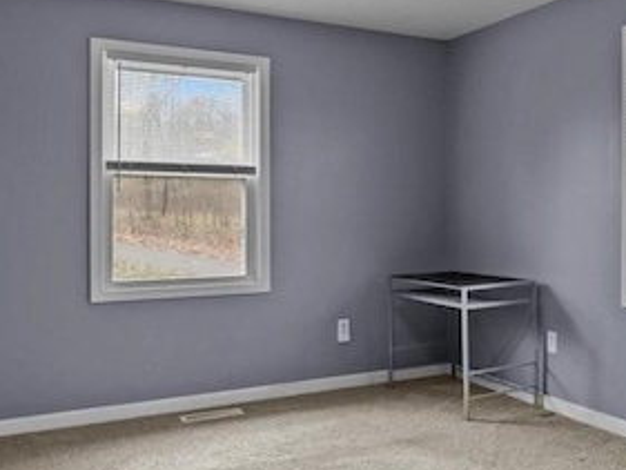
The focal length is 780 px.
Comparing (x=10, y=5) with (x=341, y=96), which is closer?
(x=10, y=5)

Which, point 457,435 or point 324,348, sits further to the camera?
point 324,348

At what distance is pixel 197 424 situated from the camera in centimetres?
433

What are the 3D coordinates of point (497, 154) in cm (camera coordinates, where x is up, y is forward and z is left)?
(51, 478, -117)

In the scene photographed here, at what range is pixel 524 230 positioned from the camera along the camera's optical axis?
454cm

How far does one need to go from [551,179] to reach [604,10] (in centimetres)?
97

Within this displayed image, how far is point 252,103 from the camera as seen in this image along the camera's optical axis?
15.8ft

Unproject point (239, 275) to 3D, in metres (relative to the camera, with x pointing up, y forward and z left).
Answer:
(-0.24, 4.83, 0.42)

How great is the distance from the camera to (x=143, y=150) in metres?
4.59

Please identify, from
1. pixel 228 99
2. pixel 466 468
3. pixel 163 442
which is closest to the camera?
pixel 466 468

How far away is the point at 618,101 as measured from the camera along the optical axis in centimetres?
378

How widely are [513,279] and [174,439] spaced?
6.91 feet

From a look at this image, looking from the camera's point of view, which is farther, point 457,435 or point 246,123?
point 246,123

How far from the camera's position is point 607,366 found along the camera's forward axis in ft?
12.7

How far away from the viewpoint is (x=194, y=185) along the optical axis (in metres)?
4.72

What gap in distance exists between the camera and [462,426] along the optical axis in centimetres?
406

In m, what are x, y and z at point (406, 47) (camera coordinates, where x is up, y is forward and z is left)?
(1.27, 5.23, -0.64)

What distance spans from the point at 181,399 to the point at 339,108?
79.3 inches

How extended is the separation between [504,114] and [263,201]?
5.16ft

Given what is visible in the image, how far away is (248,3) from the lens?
4.59 meters

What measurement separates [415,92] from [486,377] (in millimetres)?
1966

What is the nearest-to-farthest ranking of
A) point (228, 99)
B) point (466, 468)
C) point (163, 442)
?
1. point (466, 468)
2. point (163, 442)
3. point (228, 99)

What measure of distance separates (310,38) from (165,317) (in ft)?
6.28
